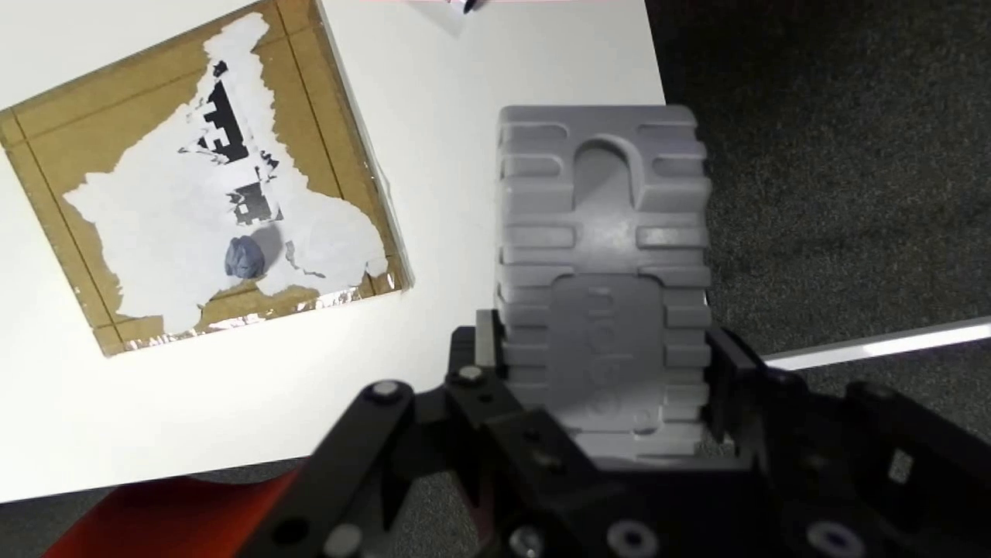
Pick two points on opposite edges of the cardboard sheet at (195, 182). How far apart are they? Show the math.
Actual size ≈ 20.8 cm
Edge pixels: (149, 49), (244, 324)
Apparent size = √((244 - 149)² + (324 - 49)²) = 291 px
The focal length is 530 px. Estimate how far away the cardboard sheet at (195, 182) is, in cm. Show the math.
Distance = focal length × actual size / apparent size = 530 × 20.8 / 291 = 37.9 cm
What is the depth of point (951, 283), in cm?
97.8
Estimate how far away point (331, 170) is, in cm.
36.9
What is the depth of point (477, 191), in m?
0.35
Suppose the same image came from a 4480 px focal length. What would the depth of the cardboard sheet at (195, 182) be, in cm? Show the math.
Distance = focal length × actual size / apparent size = 4480 × 20.8 / 291 = 320.2 cm
